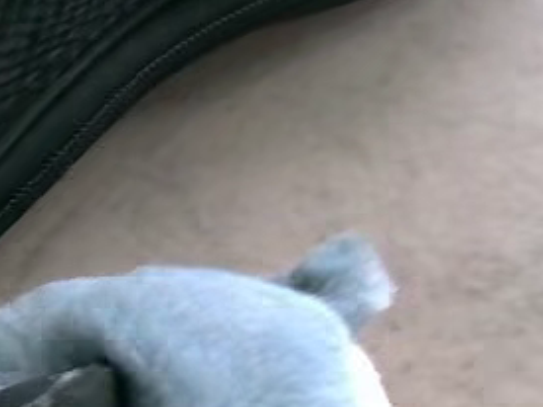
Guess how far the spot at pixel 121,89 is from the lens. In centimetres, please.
16.6

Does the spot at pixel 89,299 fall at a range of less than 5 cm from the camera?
no

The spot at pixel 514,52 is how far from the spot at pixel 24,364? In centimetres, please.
11.8

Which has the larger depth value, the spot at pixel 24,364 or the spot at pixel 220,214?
spot at pixel 220,214

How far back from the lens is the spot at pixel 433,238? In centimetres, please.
14.8

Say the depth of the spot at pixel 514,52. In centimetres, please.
16.7

